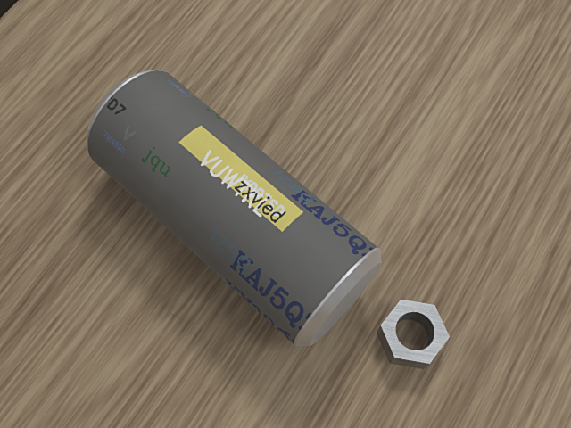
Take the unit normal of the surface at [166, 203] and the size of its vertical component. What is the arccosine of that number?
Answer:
roughly 57 degrees
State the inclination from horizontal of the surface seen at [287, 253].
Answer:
roughly 15 degrees
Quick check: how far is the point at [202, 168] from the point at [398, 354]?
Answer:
roughly 11 centimetres
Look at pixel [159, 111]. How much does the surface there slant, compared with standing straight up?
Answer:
roughly 84 degrees
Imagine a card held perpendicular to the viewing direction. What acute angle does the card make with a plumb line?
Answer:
roughly 67 degrees
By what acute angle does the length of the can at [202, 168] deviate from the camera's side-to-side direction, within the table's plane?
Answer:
roughly 43 degrees
